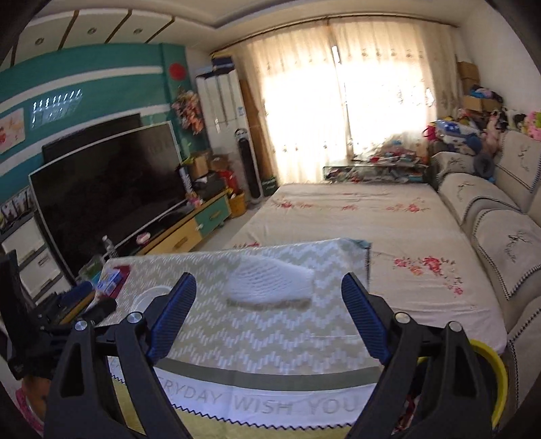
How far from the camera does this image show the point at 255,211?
2.397 m

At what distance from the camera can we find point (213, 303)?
332 mm

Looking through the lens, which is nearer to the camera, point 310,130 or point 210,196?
point 210,196

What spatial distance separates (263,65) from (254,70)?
5.98 inches

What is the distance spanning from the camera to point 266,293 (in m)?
0.311

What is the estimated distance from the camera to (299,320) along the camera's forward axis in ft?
0.898

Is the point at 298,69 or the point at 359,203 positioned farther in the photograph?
the point at 298,69

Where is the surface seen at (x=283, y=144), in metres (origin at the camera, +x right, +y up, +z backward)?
(0.204, 1.035, -2.660)

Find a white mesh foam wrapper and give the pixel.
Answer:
[271, 282]

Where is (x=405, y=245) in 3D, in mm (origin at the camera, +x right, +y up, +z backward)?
(842, -152, -1078)

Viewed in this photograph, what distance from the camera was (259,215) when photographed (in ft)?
6.154

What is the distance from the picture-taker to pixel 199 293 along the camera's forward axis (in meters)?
0.359

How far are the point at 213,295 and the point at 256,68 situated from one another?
2884 millimetres

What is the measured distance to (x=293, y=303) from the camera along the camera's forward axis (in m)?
0.302

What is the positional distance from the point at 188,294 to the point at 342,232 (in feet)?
4.536

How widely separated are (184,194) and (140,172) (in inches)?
21.54

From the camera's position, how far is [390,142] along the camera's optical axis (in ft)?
6.897

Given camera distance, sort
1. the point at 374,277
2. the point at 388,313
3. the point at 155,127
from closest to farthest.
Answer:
1. the point at 388,313
2. the point at 374,277
3. the point at 155,127
